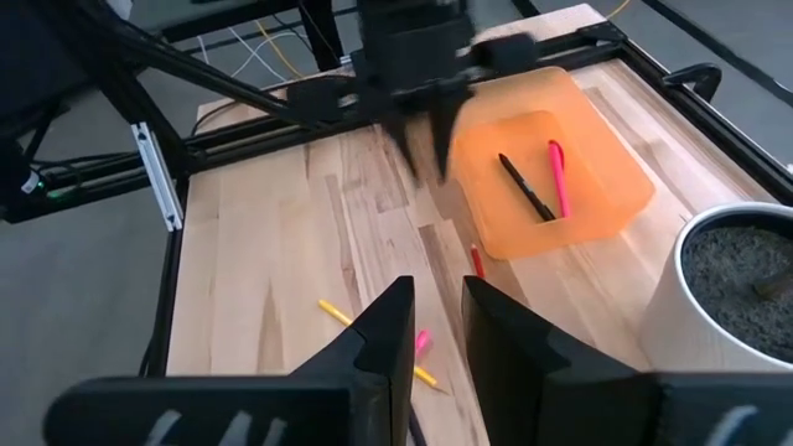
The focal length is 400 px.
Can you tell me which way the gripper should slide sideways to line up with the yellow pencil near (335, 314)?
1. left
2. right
1
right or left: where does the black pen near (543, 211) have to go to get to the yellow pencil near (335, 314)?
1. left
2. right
1
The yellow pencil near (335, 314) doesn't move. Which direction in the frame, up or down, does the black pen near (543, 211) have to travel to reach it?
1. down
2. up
1
